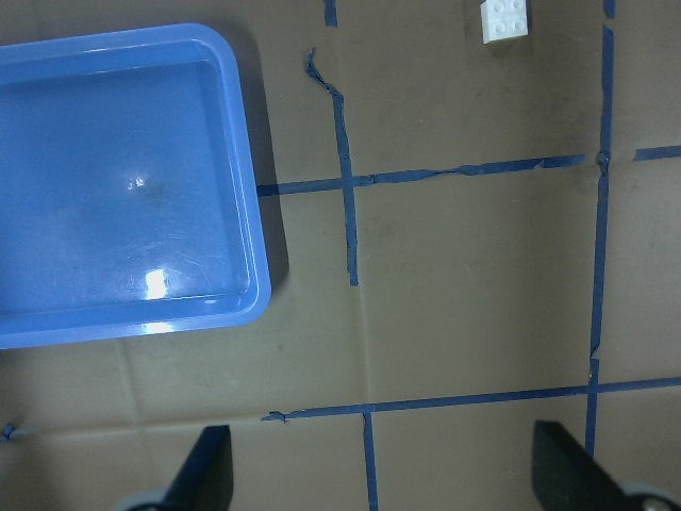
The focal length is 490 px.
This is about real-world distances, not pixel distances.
> How far would I have to move to get from point (4, 273) to point (444, 116) in a straight line? Reply in plain English.
The distance separating point (4, 273) and point (444, 116) is roughly 17.7 inches.
> Give me the depth of point (52, 72). Reply in plain English.
The distance between the camera and point (52, 72) comes out to 16.7 inches.
> Can you measure point (285, 359) to point (657, 475)? Reply in plain English.
distance from point (285, 359) to point (657, 475) is roughly 17.0 inches
> At what distance from the camera does point (557, 194) appear? Reply in plain English.
From the lens, point (557, 194) is about 18.2 inches away.
> How far is point (557, 194) located from point (52, 72)? Reply in plain English.
Taking depth into account, point (557, 194) and point (52, 72) are 18.3 inches apart.
> Could you estimate how far point (4, 273) is from the camera? Reply in plain English.
Measured from the camera, point (4, 273) is 19.0 inches away.
> 30 inches: is point (444, 116) farther than that from the camera? Yes or no?
no
